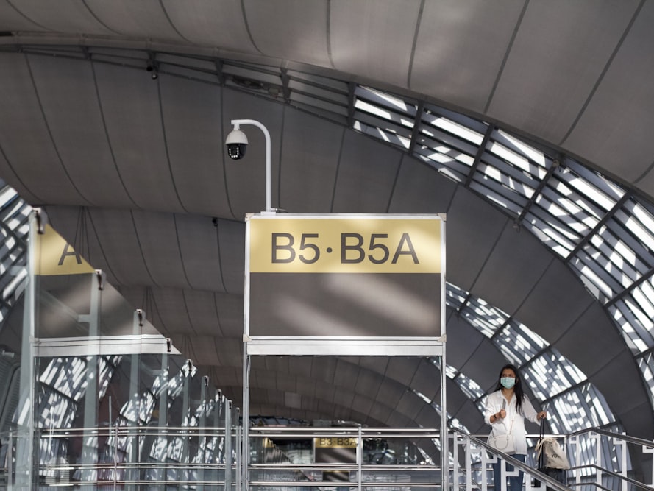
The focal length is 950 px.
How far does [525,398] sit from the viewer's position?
11057 millimetres

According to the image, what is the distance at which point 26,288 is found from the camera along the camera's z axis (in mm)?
5222

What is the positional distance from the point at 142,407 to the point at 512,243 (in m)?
25.4

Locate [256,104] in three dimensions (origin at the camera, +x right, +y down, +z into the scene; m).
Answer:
(-2.31, -4.59, 30.87)

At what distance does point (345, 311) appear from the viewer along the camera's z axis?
36.4 ft

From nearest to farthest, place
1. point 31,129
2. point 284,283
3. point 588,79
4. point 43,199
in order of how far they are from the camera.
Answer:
point 284,283 < point 588,79 < point 31,129 < point 43,199

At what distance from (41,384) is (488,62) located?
15.9 metres

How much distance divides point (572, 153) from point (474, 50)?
3808 millimetres

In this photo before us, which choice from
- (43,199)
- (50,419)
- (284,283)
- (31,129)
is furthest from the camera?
(43,199)

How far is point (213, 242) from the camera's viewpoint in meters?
45.8

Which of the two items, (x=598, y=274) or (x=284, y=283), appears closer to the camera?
(x=284, y=283)

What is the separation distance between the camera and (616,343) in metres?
33.6

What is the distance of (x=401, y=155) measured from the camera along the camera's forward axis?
3155cm

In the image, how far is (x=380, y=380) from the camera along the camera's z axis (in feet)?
221

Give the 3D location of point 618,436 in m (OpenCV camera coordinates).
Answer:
(3.23, 2.12, 10.50)

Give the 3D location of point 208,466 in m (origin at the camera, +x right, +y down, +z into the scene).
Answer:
(-1.67, 3.10, 13.28)

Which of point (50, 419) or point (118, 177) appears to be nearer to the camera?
point (50, 419)

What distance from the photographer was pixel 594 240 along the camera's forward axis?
2925cm

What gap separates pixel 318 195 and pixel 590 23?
1714 centimetres

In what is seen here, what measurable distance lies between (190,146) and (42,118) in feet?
17.4

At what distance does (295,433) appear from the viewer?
12.9 metres

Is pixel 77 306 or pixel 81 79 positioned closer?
pixel 77 306

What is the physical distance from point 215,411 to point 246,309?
5412 mm
